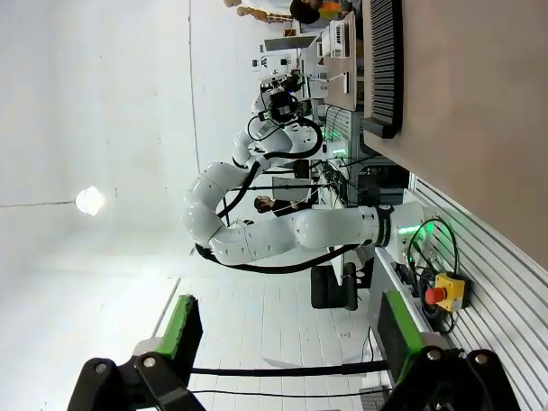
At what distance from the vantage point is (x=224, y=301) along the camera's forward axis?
3688mm

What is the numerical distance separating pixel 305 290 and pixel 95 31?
498.2 cm

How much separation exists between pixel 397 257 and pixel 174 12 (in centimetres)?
471.8

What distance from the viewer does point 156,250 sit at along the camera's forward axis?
188.41 inches

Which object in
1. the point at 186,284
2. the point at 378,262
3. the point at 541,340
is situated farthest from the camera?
the point at 186,284

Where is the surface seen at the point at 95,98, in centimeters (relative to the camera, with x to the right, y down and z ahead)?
(-288.5, -172.9, 448.1)

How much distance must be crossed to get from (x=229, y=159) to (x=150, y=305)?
2540 millimetres

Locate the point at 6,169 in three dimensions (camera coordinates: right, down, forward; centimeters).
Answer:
(-412.1, -56.8, 375.0)

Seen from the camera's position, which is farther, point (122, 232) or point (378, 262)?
point (122, 232)

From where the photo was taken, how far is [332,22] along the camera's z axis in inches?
78.78

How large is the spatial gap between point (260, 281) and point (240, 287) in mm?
280

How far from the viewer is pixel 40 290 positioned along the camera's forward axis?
361.4 centimetres

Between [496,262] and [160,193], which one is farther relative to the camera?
[160,193]

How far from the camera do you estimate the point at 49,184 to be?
4694mm

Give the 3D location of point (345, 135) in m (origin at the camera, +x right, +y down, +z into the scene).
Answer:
(0.469, -0.460, 2.060)

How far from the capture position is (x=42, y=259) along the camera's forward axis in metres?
4.357

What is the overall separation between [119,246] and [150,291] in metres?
1.475

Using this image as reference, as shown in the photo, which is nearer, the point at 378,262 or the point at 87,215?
the point at 378,262

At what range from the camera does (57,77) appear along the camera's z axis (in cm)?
424.4

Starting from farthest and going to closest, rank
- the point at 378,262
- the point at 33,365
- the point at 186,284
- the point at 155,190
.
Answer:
the point at 155,190
the point at 186,284
the point at 33,365
the point at 378,262

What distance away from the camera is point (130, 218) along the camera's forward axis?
17.627 feet

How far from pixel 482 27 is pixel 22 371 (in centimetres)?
405.1

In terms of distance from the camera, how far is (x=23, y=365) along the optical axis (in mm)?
2389
